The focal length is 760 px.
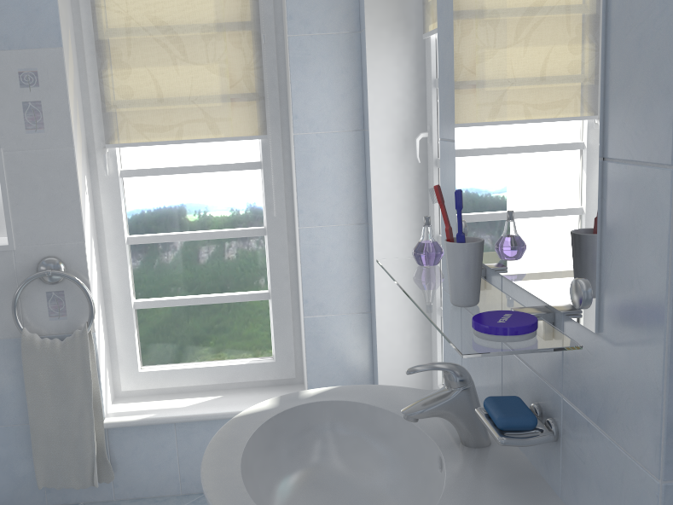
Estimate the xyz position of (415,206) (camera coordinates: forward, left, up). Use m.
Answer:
(2.66, -0.27, 0.16)

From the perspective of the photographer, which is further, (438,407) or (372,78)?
(372,78)

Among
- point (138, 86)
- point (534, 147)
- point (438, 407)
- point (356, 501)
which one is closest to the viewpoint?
point (534, 147)

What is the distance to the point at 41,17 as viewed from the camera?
2.49 metres

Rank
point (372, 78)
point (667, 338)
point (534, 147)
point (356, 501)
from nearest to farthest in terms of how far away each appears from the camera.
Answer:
point (667, 338) → point (534, 147) → point (356, 501) → point (372, 78)

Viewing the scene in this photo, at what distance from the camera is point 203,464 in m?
1.24

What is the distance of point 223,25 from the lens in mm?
2731

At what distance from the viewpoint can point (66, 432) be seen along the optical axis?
2.68 m

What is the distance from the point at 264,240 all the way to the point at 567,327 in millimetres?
1983

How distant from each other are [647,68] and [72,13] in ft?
7.81

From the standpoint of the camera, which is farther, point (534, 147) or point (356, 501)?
point (356, 501)

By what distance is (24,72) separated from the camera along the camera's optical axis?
2518 millimetres

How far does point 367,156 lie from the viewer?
2.66 meters

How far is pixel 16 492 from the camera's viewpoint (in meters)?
2.77

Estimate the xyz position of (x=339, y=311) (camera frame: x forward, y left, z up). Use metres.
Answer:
(2.79, -0.01, -0.22)

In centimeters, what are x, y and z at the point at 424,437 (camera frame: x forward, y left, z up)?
(135, -16, -33)

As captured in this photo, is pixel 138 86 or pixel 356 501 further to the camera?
pixel 138 86

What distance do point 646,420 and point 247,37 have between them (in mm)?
2238

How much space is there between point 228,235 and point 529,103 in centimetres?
193

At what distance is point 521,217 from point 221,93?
1.83 meters

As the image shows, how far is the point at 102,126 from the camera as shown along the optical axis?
9.05ft

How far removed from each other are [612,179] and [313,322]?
1.98m

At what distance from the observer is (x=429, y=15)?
93.8 inches
